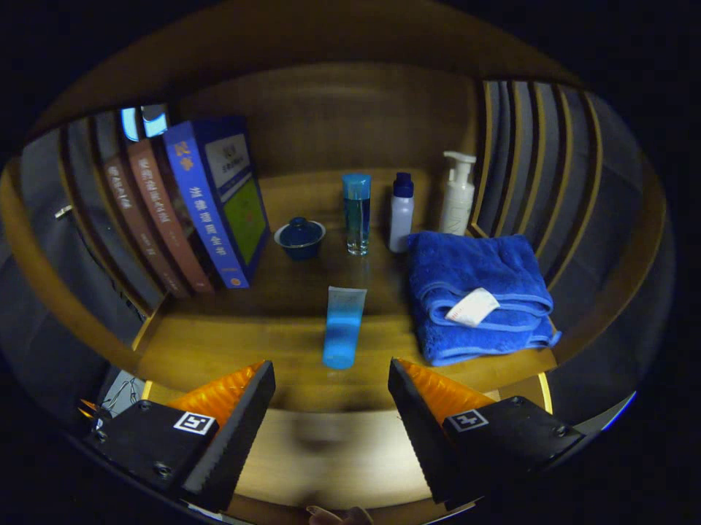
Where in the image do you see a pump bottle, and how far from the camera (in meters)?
(458, 192), 0.315 meters

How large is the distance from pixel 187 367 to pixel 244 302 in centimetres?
13.3

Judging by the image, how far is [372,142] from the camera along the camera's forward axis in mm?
344

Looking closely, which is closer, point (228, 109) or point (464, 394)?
point (464, 394)

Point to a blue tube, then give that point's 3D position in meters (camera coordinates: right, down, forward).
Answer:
(343, 326), at (-0.007, 0.078, 0.248)

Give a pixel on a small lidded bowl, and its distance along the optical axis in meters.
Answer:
(300, 238), 0.349 meters

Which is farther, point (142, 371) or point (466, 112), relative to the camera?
point (466, 112)

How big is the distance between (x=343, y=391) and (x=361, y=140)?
15.67 inches

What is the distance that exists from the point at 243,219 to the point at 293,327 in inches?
7.73

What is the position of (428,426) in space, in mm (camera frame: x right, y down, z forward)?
(33, 73, 69)

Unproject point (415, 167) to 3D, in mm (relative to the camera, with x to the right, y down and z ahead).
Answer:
(115, -189, 375)

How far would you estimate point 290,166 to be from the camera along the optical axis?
0.37m

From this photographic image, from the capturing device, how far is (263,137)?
1.064 ft

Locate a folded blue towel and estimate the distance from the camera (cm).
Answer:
[477,295], 20.4 cm

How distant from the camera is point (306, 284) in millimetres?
330

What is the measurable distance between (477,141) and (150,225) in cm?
53.3

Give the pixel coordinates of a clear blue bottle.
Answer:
(357,213)

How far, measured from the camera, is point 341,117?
0.31 meters

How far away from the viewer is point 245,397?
89 millimetres

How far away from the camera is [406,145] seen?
34.7 centimetres

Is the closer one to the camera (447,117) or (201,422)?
(201,422)

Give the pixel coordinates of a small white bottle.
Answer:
(401, 211)

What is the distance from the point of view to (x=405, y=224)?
33.9 centimetres
